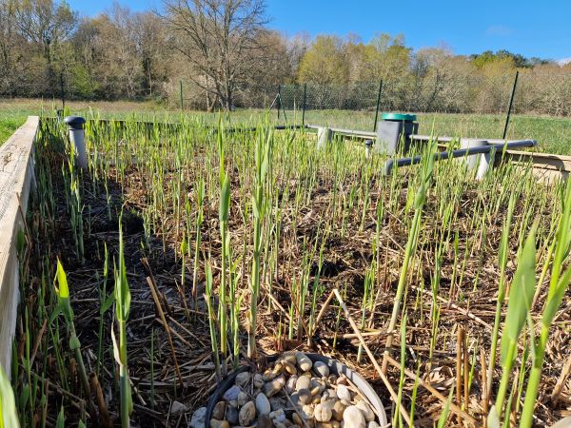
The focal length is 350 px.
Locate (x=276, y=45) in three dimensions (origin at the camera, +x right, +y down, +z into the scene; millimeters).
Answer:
(-511, -9549, 20062)

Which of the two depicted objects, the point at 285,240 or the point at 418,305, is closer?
the point at 418,305

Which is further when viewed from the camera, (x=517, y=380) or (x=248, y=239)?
(x=248, y=239)

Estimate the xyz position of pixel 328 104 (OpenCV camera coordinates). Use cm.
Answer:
(145, -368, 1187)

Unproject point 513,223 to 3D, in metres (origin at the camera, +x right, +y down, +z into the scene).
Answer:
(1.19, 0.05, 1.85)

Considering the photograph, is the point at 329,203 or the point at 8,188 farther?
the point at 329,203

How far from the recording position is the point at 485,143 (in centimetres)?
314

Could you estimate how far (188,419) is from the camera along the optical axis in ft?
2.69

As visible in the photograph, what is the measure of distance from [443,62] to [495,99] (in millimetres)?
15677

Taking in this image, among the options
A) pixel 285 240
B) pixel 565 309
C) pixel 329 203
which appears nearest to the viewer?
pixel 565 309

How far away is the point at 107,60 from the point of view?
2569cm

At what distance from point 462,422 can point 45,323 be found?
90 cm

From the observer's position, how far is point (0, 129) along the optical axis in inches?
180

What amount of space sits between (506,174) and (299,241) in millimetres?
1173

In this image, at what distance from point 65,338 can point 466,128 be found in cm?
926

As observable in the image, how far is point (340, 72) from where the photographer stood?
2589cm

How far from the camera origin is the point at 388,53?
110 feet

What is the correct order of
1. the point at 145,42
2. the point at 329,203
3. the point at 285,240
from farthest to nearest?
the point at 145,42
the point at 329,203
the point at 285,240

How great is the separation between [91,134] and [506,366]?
2.58 metres

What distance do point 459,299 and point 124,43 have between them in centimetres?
3120

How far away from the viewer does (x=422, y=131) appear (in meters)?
9.75

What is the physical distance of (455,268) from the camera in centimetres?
117

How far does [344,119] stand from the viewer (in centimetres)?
1041
